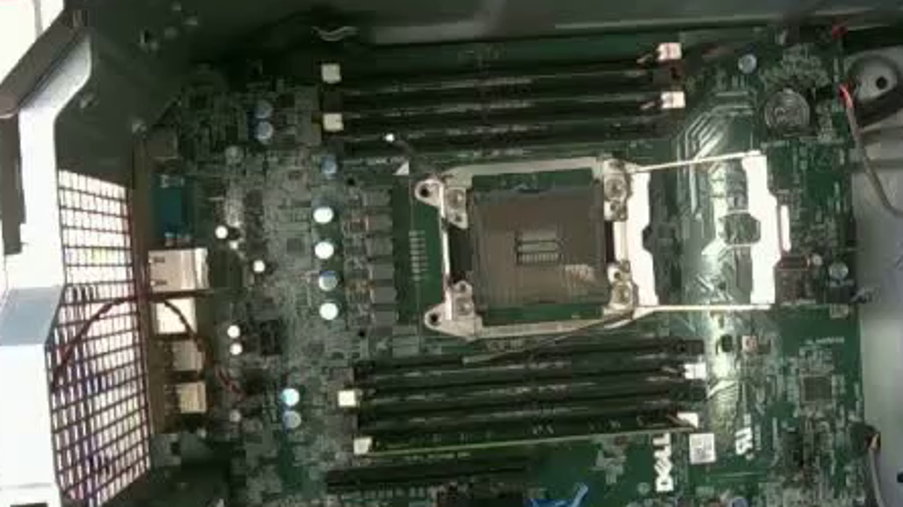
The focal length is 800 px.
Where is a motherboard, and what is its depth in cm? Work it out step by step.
Position in the image: (537, 275)
Edges: (151, 351), (856, 330)
Size in pixels = √((856 - 151)² + (351 - 330)²) = 705 px
Actual size ≈ 30.6 cm
Distance from the camera = focal length · actual size / size in pixels = 800 · 30.6 / 705 = 34.7 cm
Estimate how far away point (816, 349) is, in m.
0.356
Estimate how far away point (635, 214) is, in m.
0.342
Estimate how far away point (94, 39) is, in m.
0.219
